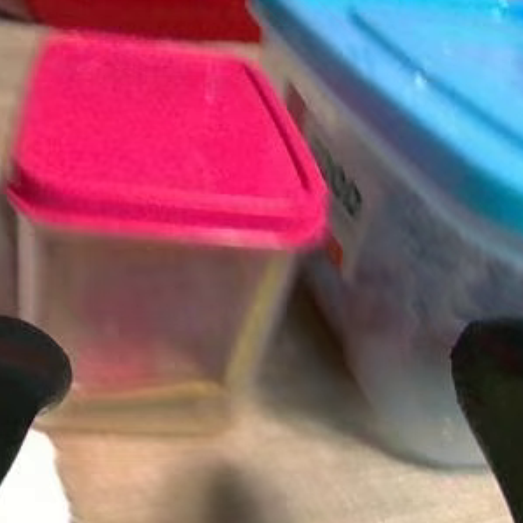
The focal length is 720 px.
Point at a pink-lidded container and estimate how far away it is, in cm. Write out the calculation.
Location: (168, 191)
Opposite edges: (20, 229), (320, 241)
Size in pixels = sqrt((320 - 20)**2 + (241 - 229)**2) = 300 px
Actual size ~ 5.9 cm
Distance from the camera = focal length * actual size / size in pixels = 720 * 5.9 / 300 = 14.2 cm
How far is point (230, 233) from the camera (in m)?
0.141
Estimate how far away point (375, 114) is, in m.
0.152
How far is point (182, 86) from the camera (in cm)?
18.5
